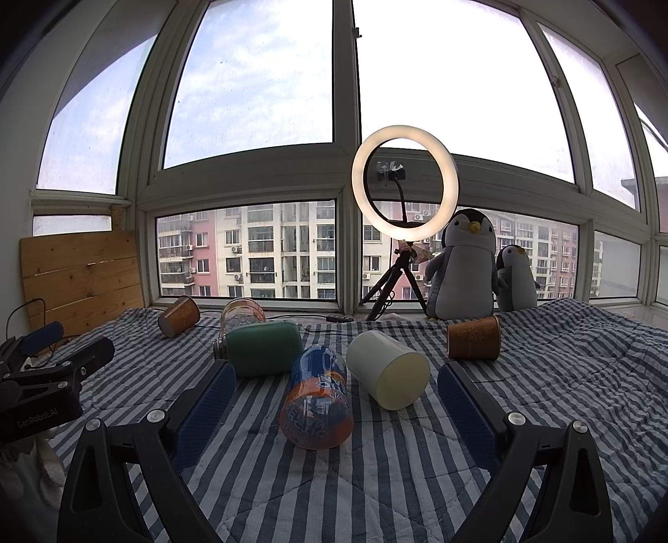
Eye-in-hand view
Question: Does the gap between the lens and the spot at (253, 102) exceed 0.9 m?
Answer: No.

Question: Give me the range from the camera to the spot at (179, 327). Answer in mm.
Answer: 474 mm.

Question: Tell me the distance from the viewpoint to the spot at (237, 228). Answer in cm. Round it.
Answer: 73 cm.

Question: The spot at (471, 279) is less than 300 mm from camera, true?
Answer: No.

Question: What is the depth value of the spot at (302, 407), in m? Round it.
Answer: 0.20 m.

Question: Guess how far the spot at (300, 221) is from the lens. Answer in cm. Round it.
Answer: 71 cm.

